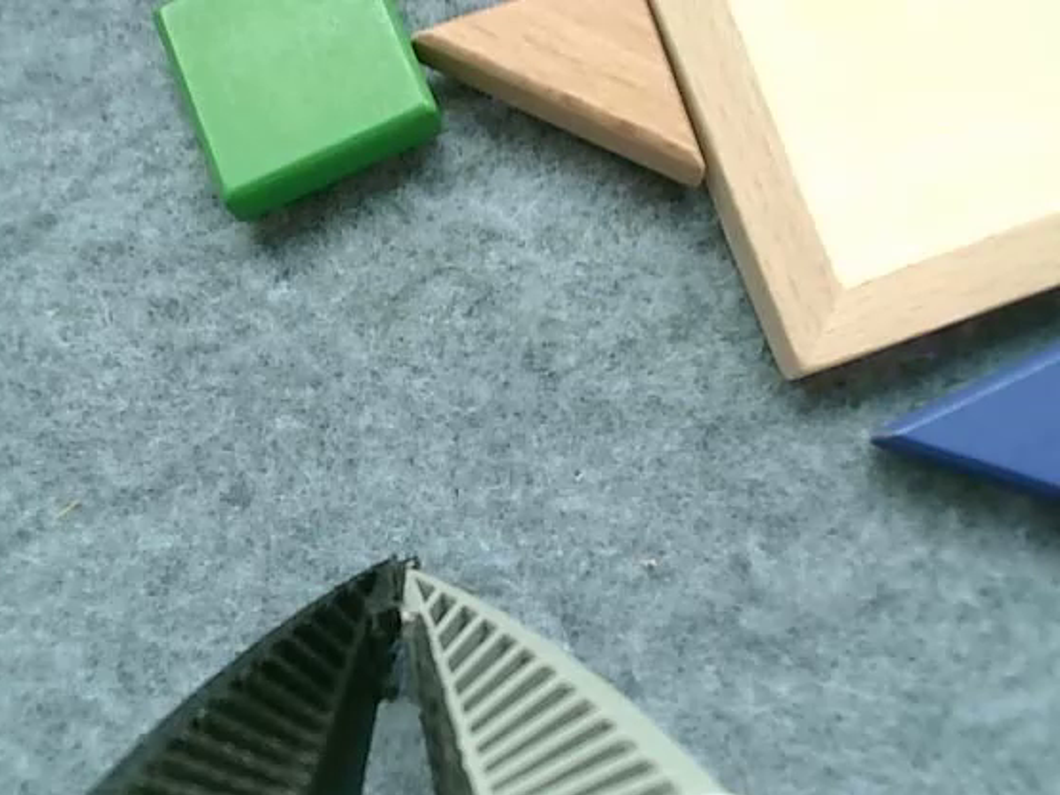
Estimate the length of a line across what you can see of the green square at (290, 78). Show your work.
True size ≈ 3.4 cm
Edges: (193, 117), (404, 33)
Size in the image = √((404 - 193)² + (117 - 33)²) = 227 px
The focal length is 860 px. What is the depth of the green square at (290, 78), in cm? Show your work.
Depth = focal length · true size / size in the image = 860 · 3.4 / 227 = 12.9 cm
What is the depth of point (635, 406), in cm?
13.2
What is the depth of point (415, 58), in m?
0.130
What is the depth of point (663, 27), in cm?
12.6
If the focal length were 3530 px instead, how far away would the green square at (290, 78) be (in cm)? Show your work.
Depth = focal length · true size / size in the image = 3530 · 3.4 / 227 = 52.9 cm
